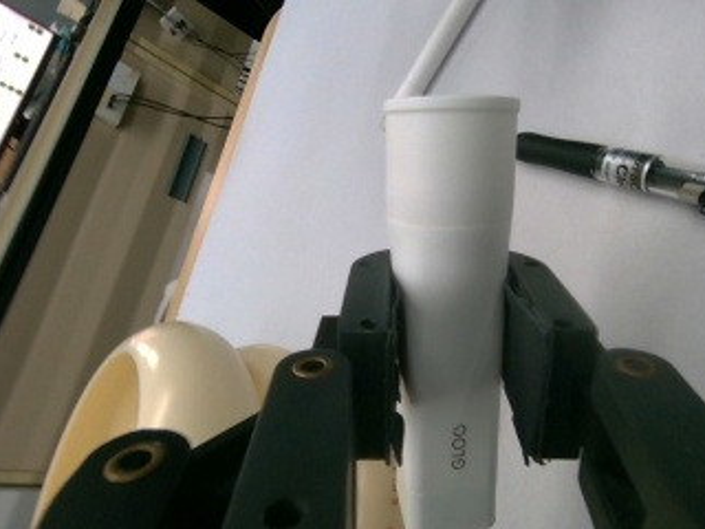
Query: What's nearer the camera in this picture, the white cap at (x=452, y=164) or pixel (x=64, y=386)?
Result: The white cap at (x=452, y=164).
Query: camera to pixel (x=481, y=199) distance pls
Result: 0.080 m.
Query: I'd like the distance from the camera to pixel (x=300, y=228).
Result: 0.315 m.
